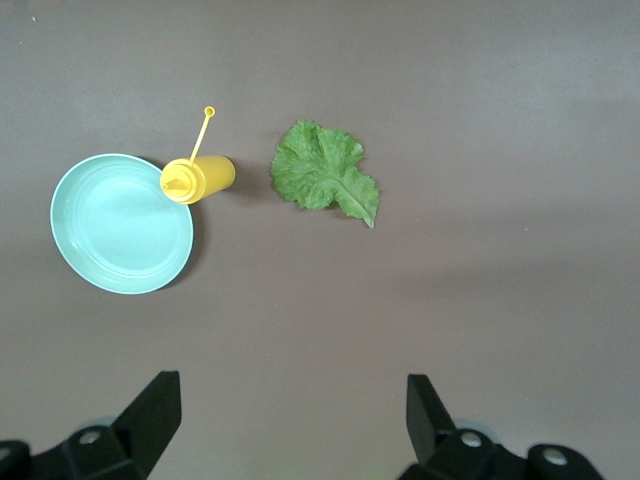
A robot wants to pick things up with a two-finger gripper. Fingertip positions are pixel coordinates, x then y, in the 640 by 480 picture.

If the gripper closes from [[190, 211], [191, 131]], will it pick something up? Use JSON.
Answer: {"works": false, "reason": "slips"}

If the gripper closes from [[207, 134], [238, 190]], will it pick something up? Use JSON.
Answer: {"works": false, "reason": "finger_hits_object"}

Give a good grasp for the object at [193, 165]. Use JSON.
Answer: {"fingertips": [[187, 134], [198, 216]]}

